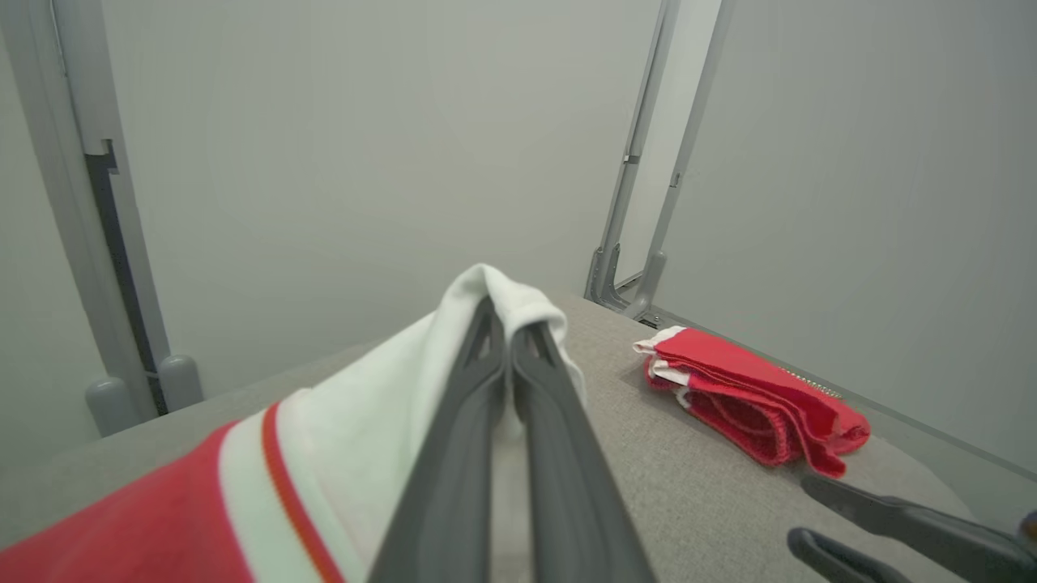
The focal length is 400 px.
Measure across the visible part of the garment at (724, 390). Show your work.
Physical span ~ 18.6 cm
Edges: (636, 342), (843, 455)
Span in the image = sqrt((843 - 636)**2 + (455 - 342)**2) = 236 px
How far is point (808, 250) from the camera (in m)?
0.739
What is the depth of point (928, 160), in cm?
58.9
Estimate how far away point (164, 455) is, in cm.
23.5
